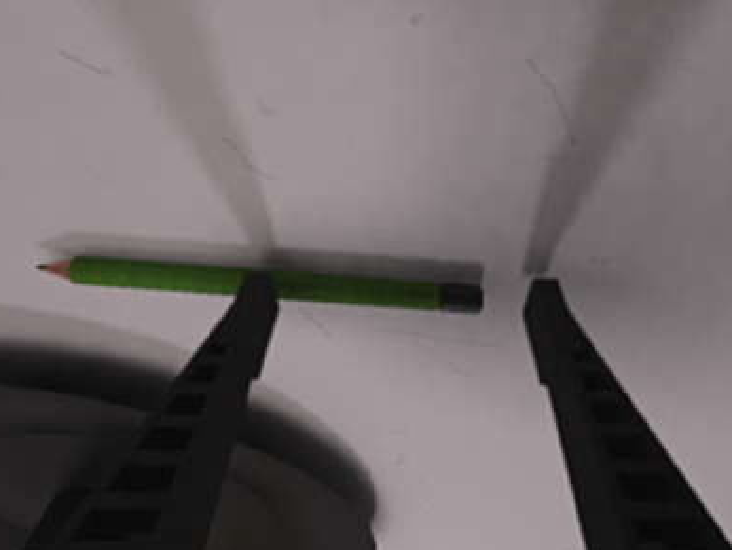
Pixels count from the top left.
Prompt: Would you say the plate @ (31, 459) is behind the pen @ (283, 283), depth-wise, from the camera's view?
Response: Yes.

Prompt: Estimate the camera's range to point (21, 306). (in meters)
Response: 0.145 meters.

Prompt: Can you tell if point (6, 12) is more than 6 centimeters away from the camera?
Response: Yes.

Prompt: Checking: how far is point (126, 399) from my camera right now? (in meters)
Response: 0.177 meters.

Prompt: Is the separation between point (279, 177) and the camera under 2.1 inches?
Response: No.

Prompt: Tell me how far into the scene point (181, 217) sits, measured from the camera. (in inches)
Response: 4.6 inches.

